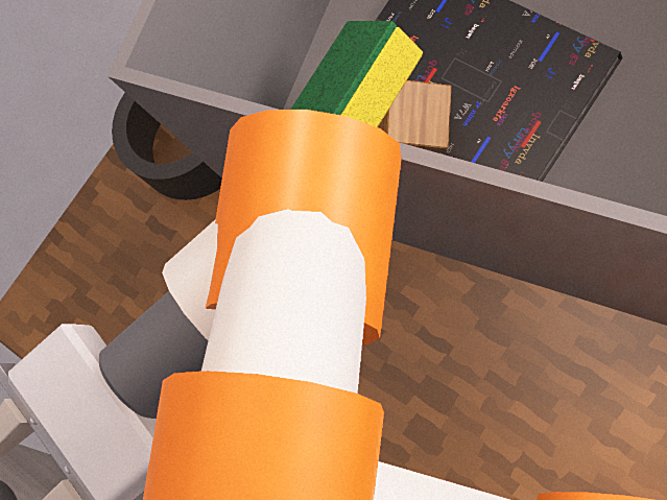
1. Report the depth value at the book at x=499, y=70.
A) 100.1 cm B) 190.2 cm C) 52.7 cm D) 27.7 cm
A
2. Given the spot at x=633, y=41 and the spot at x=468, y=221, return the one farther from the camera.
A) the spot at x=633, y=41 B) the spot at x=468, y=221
A
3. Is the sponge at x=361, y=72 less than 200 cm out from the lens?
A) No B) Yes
B
